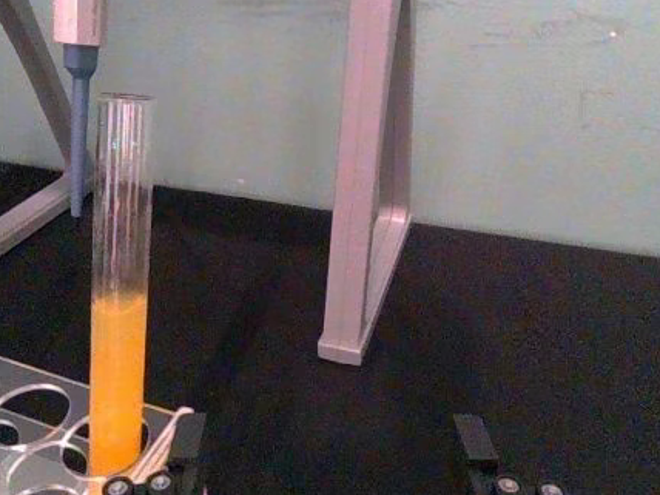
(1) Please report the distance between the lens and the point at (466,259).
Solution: 17.2 in.
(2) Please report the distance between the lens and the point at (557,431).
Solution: 12.0 in.
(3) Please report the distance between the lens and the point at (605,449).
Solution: 11.7 in.
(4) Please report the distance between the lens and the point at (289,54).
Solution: 17.7 in.
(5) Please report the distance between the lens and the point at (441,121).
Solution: 17.4 in.
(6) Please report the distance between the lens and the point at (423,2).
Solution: 16.0 in.
